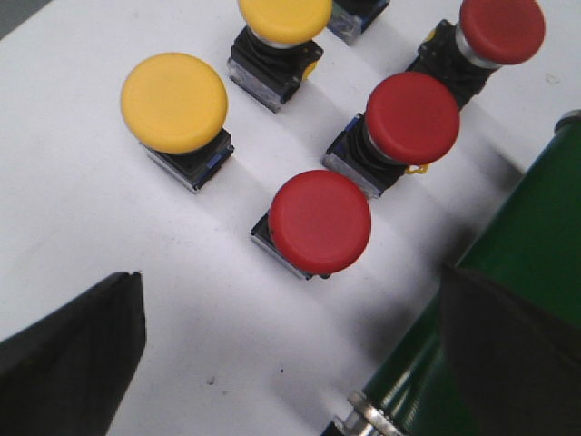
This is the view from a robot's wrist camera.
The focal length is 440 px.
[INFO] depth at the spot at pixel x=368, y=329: 23.0 cm
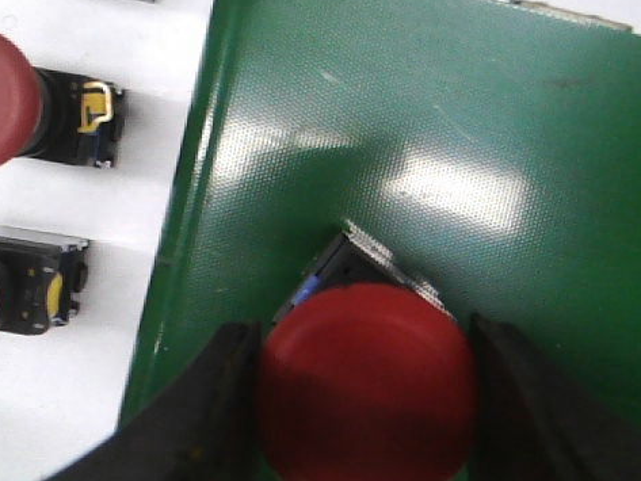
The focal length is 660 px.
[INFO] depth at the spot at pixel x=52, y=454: 25.9 cm
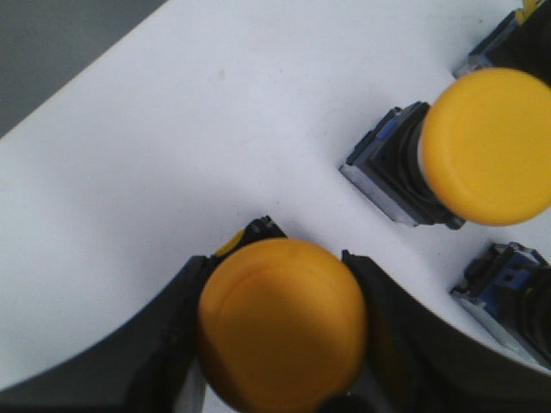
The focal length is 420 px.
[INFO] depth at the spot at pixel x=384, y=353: 8.9 cm
